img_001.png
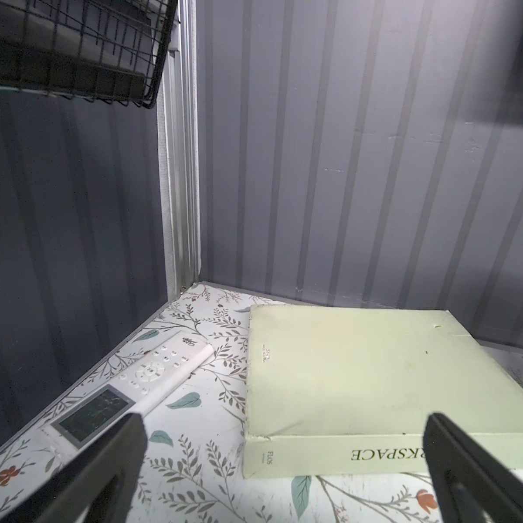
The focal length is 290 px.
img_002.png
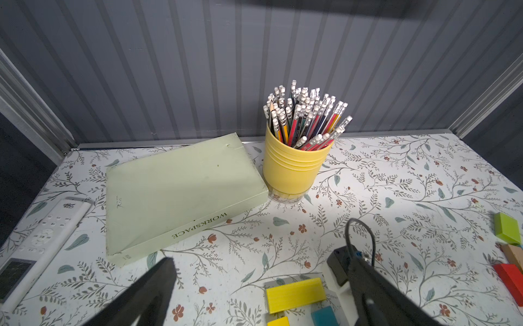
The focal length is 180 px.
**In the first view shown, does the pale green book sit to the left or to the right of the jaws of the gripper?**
Right.

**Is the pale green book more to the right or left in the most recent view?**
Left.

